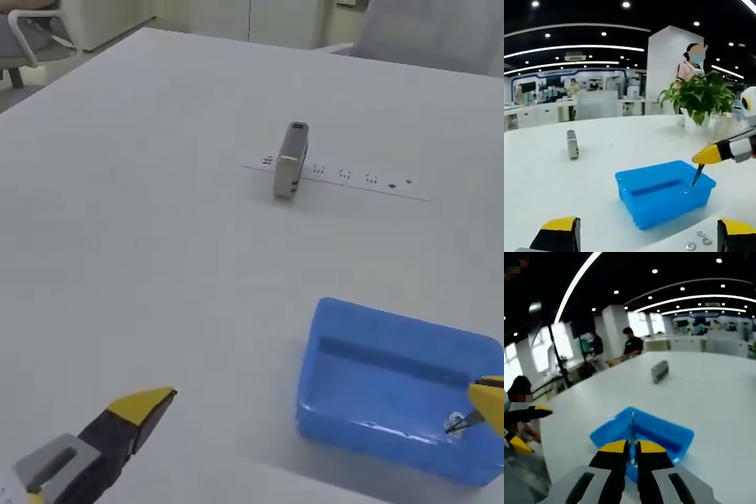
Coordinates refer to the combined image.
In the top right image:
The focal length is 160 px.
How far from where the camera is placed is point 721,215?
22.3 centimetres

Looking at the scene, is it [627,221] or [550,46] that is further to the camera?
[550,46]

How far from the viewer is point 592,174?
39.1cm

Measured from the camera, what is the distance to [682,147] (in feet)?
1.902

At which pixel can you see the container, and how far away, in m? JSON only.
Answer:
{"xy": [660, 192], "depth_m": 0.308}

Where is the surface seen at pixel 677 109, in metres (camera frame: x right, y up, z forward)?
(0.250, 0.092, 0.812)

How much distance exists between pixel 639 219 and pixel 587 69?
5.375 metres

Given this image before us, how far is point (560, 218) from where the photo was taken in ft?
0.764

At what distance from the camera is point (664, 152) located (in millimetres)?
536

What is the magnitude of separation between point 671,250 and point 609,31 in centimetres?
455.0

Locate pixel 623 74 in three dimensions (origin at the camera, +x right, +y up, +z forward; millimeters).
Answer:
(-240, 1704, 5073)

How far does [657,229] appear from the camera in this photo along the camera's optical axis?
0.702 ft

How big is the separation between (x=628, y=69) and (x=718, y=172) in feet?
16.914

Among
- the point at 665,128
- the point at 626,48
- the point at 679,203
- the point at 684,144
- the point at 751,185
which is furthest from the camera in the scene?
the point at 626,48

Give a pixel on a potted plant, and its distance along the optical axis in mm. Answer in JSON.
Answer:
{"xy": [702, 95], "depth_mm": 631}

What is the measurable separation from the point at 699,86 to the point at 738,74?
14.100ft

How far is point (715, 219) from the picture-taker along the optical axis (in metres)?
0.219

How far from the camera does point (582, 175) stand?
1.260 ft

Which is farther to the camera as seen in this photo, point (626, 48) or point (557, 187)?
point (626, 48)
